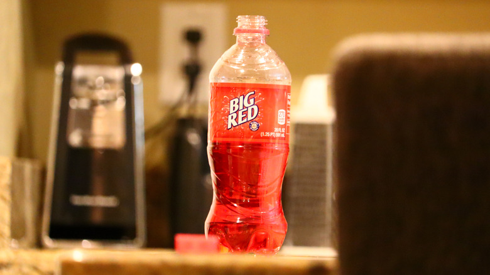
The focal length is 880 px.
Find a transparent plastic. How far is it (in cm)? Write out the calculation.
Location: (245, 157)
Endpoints: (247, 251), (250, 16)
Apparent size = sqrt((250 - 247)**2 + (251 - 16)**2) = 235 px
Real size ~ 19.5 cm
Distance from the camera = focal length * real size / apparent size = 880 * 19.5 / 235 = 73.0 cm
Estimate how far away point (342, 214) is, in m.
0.421
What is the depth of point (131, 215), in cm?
104.7
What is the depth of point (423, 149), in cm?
41.6
